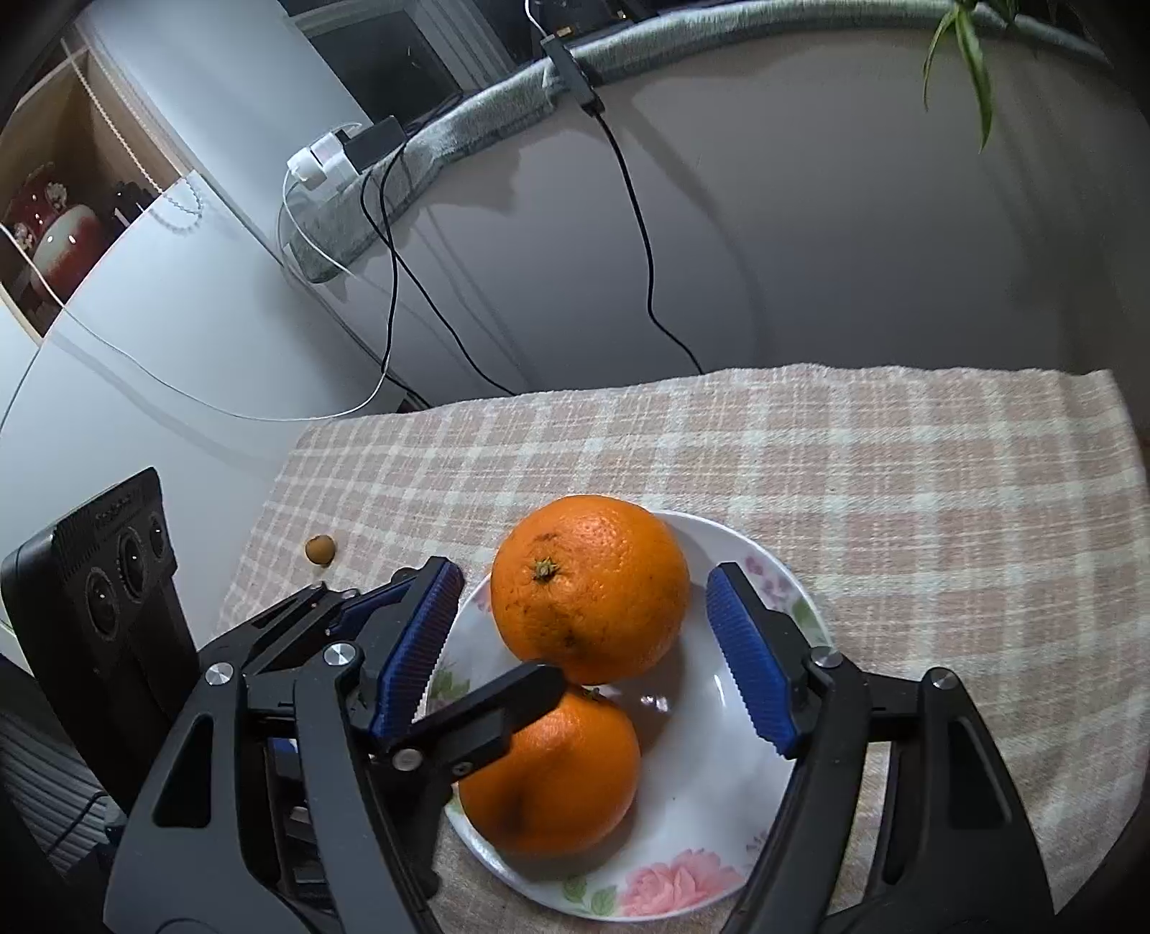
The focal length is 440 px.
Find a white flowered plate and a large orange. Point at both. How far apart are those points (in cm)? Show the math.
White flowered plate: at (696, 825), depth ≈ 11.8 cm
Large orange: at (589, 578), depth ≈ 13.6 cm
Gap across the image ≈ 10.8 cm
Depth gap = 13.6 - 11.8 = 1.8 cm
Total distance = √(gap across the image² + depth gap²) = √(10.8² + 1.8²) = 10.9 cm
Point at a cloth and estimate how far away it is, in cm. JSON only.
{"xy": [872, 465], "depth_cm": 17.9}
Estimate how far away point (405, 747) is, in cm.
8.2
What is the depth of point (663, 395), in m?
0.264
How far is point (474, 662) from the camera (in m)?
0.192
